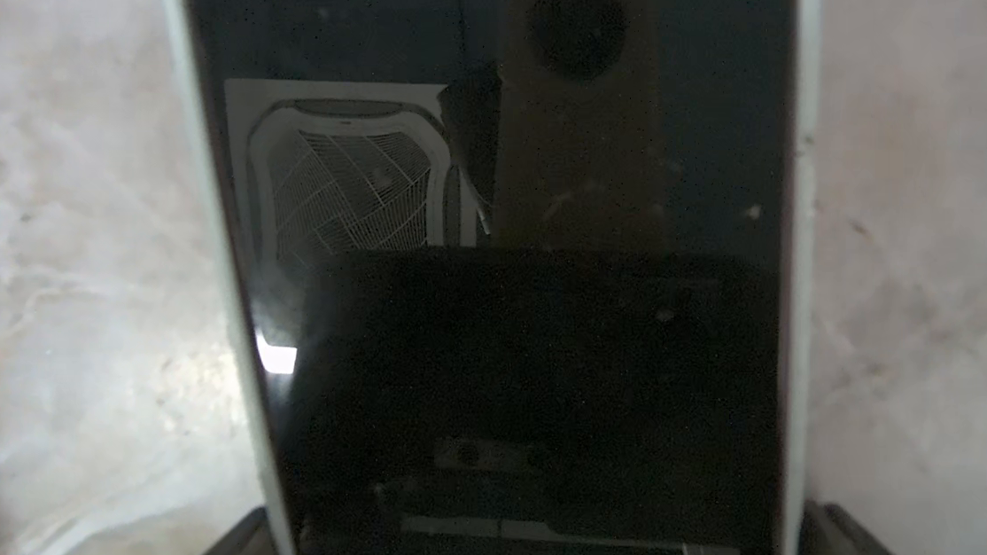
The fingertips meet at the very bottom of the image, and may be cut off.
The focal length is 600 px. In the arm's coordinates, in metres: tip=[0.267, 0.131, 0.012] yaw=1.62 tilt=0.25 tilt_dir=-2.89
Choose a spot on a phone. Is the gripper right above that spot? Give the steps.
Phone: pixel (506, 300)
Going straight down, the gripper lands at: (553, 536)
Offset right in the picture ≈ -0.007 m
Offset up in the picture ≈ 0.039 m
Picture right, in the arm's axes = (cos(yaw), sin(yaw)) = (cos(1.62), sin(1.62)) = (-0.049, 0.999)
Picture up, in the arm's axes = (-sin(yaw), cos(yaw)) = (-0.999, -0.049)
Move = offset right × picture right + offset up × picture up = -0.007 × (-0.049, 0.999) + 0.039 × (-0.999, -0.049) = (-0.039, -0.009) m
Target = tip + move = (0.267, 0.131) + (-0.039, -0.009) = (0.228, 0.122) m
Length of the move = √((-0.039)² + (-0.009)²) = 0.040 m
Lined up (within 0.02 m)? 0.040 ≥ 0.02, so no
